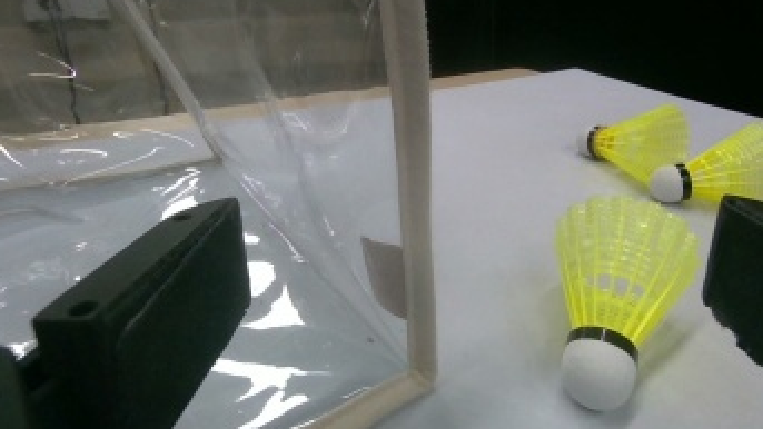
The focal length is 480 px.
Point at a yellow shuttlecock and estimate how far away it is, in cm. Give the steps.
Position in the image: (626, 243)
Edges: (626, 198), (633, 389)
Span in the image = sqrt((633 - 626)**2 + (389 - 198)**2) = 191 px
Actual span ~ 7.9 cm
Depth = focal length * actual span / span in the image = 480 * 7.9 / 191 = 19.9 cm
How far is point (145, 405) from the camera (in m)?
0.057
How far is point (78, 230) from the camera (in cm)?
25.9
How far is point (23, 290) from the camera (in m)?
0.215
